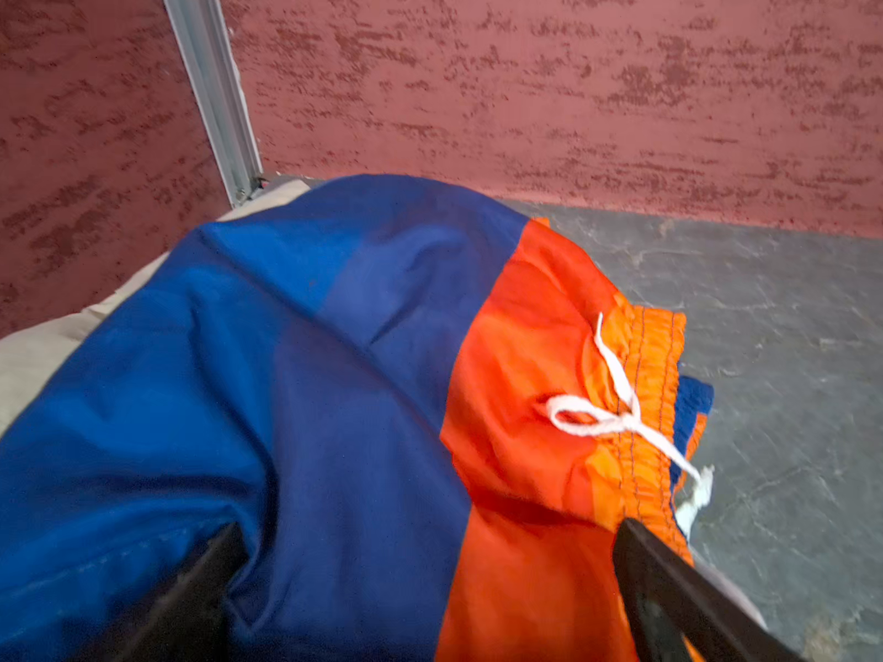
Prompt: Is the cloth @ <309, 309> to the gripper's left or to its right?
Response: Left.

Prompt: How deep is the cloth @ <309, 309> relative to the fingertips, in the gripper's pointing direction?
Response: 79 mm.

